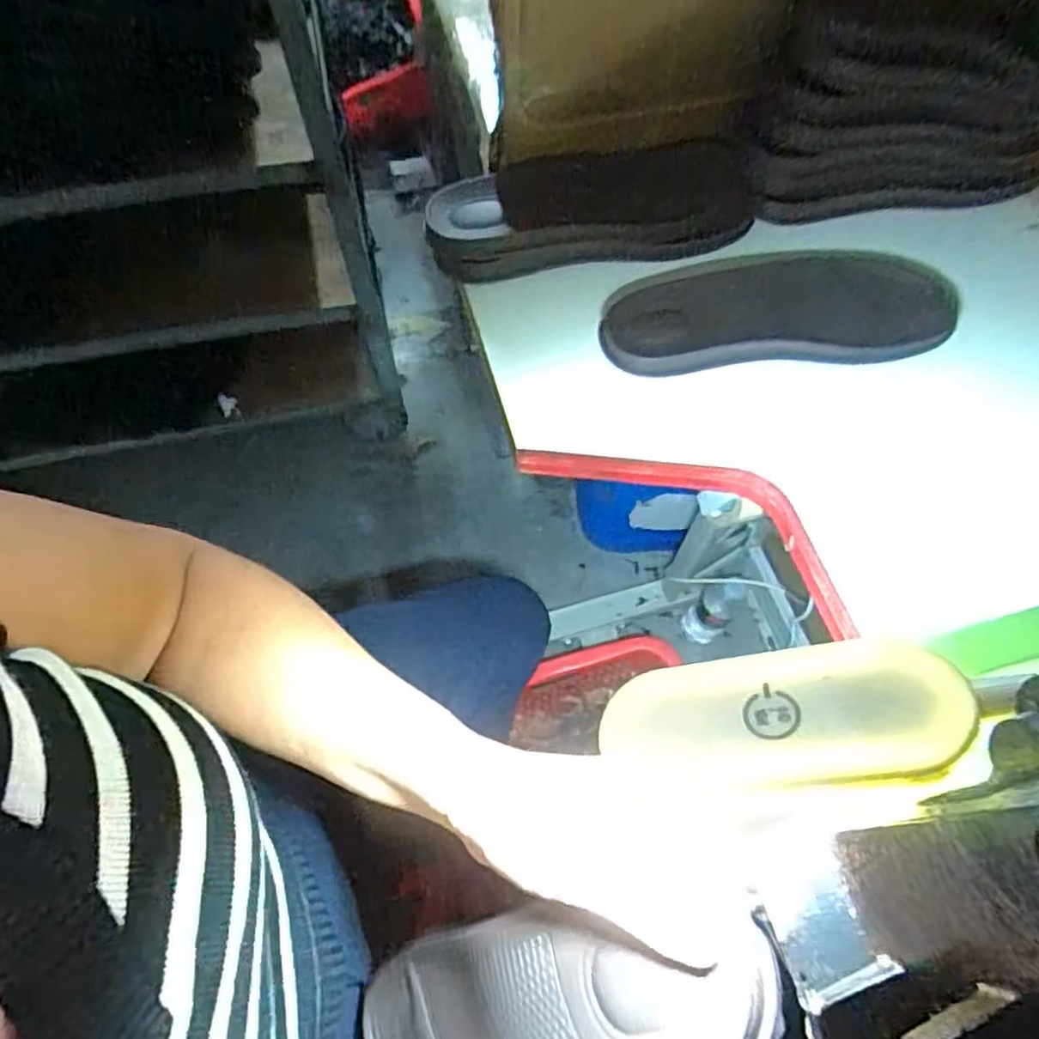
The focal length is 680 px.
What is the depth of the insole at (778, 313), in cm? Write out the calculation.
Opposite edges: (600, 322), (958, 300)
True size ~ 29.2 cm
Size in pixels = sqrt((958 - 600)**2 + (322 - 300)**2) = 359 px
Distance from the camera = focal length * true size / size in pixels = 680 * 29.2 / 359 = 55.3 cm
